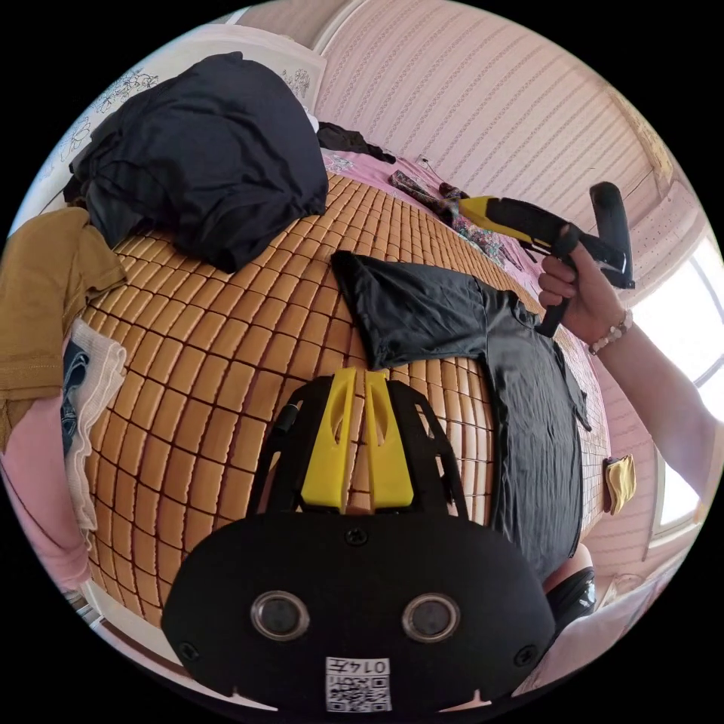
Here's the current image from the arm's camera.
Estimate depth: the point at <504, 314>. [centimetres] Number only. 42.9
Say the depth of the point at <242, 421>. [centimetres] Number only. 15.5
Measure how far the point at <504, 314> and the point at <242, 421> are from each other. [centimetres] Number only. 53.8
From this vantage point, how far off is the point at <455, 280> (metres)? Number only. 0.371
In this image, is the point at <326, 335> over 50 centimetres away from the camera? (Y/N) N
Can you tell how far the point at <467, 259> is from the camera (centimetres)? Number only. 49.6
